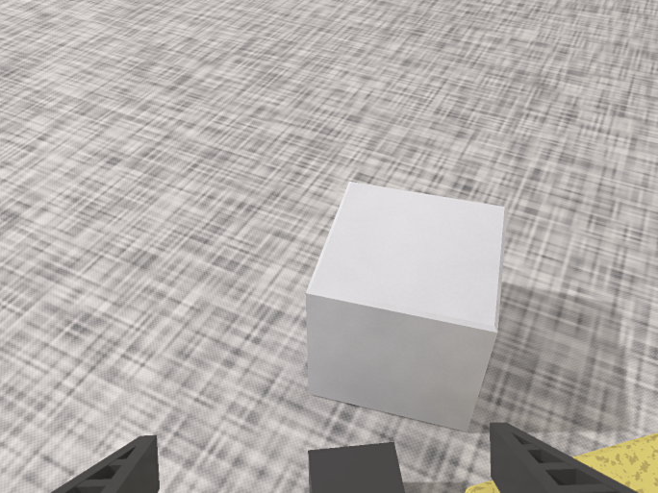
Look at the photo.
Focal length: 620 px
Tell me whether the cube at 406,304 sits left of the fingers.
no
Q: lateral offset of the surface at 151,122 from the end effector's fingertips. In cm, please.
left 9.3 centimetres
To aim at the surface at 30,303, where should the TCP go, across and up or down, in cm?
left 11.6 centimetres, then up 2.1 centimetres
how far to the surface at 338,103 from gripper tips in each direction
In cm, please.
right 1.2 centimetres, then up 11.7 centimetres, then forward 21.4 centimetres
